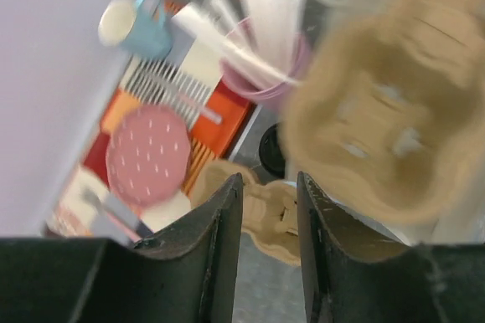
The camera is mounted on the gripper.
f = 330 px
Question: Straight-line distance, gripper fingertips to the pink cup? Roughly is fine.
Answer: around 255 mm

